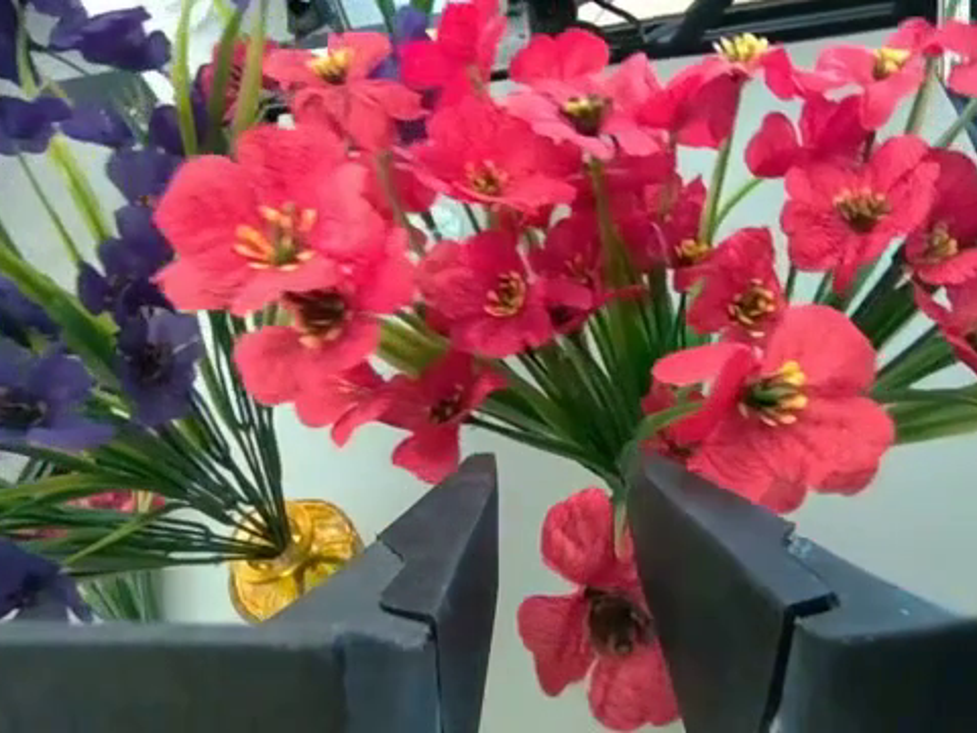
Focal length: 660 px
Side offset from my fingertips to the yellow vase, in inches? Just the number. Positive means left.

4.6

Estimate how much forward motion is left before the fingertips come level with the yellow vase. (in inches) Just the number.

7.5

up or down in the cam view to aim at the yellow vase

down

